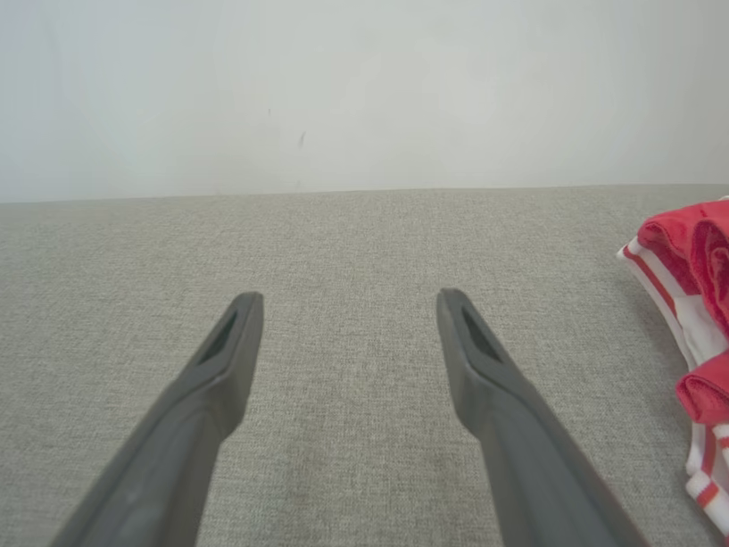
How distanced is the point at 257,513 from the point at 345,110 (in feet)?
1.568

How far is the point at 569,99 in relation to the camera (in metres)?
0.515

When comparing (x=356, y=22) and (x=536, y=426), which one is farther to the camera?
(x=356, y=22)

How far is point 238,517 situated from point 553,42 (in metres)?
0.542

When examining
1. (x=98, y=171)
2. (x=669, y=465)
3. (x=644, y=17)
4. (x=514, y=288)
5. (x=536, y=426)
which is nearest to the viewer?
(x=536, y=426)

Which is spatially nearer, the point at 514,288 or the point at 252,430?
the point at 252,430

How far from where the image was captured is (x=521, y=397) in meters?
0.079

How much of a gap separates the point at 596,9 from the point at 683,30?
102 mm

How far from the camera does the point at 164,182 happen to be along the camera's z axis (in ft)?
1.958

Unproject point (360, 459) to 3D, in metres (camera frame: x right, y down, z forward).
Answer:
(-0.002, 0.074, 0.170)

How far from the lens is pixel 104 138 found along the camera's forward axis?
22.30 inches

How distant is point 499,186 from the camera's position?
0.575 meters

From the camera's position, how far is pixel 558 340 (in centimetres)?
21.9

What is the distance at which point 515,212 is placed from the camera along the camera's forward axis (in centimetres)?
34.4

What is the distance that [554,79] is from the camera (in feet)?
1.661

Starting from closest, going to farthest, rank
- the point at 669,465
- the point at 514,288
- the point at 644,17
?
the point at 669,465 → the point at 514,288 → the point at 644,17

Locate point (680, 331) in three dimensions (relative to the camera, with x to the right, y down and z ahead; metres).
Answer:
(0.151, 0.028, 0.204)

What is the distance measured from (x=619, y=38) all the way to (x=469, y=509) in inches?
20.89

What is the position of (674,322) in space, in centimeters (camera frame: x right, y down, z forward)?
(15.2, 2.4, 21.1)

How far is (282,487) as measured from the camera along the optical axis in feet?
0.531

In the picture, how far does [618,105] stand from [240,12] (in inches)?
17.56

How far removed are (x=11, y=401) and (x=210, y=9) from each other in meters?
0.454

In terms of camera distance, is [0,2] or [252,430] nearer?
[252,430]
